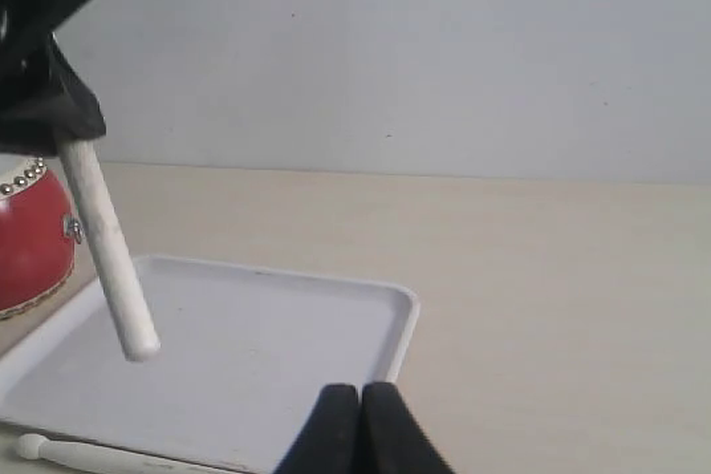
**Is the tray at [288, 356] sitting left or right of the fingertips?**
left

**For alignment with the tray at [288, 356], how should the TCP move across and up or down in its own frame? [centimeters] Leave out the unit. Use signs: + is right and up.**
[-4.2, -14.8]

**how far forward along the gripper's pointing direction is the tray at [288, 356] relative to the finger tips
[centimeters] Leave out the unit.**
28.3

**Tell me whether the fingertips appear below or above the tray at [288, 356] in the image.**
below

